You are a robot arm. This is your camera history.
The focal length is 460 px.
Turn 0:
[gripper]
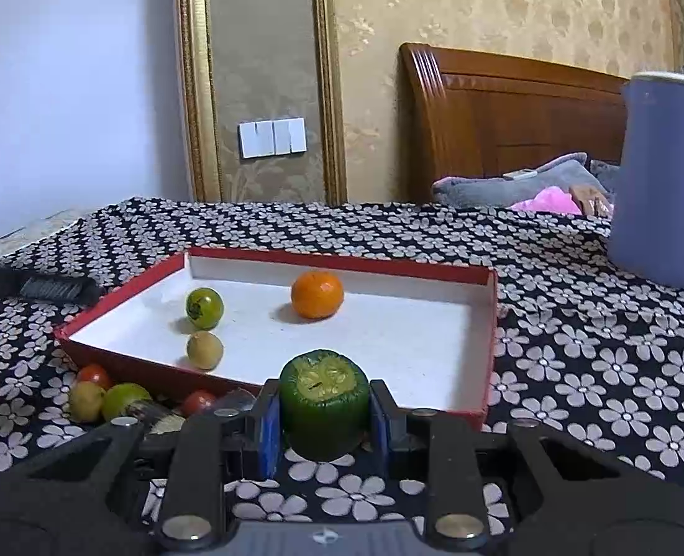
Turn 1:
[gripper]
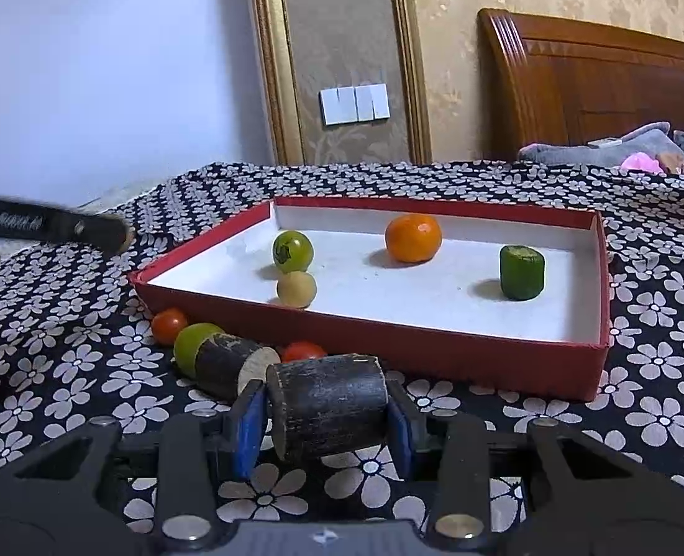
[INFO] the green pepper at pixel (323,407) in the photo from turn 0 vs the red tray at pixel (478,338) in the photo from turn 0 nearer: the green pepper
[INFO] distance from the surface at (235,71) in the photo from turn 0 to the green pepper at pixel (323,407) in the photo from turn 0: 111 cm
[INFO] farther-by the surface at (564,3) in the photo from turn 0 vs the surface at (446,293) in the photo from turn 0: 109 cm
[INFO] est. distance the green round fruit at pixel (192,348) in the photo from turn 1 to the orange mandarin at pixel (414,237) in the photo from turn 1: 18 cm
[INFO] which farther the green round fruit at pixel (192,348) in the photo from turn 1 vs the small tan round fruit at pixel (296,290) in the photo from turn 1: the small tan round fruit
